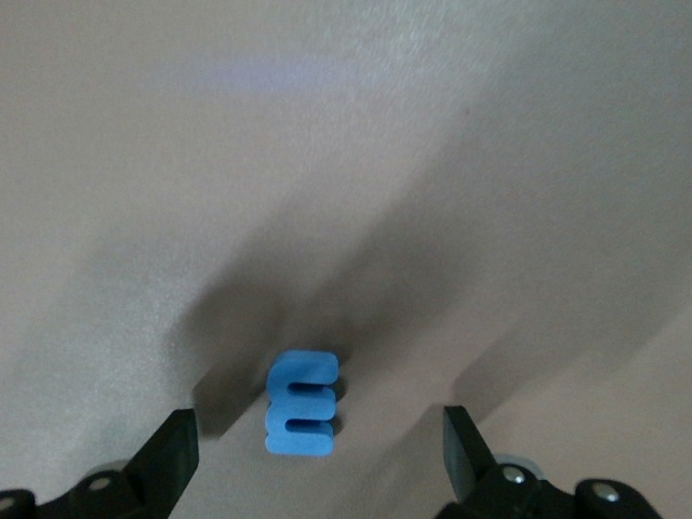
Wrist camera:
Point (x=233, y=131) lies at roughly 13.0 centimeters from the camera.
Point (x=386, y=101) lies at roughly 12.9 centimeters from the camera.
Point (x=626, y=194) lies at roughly 13.6 centimeters from the camera.
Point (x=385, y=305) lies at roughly 14.3 centimeters from the camera.
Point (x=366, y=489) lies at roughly 15.9 centimeters from the camera.
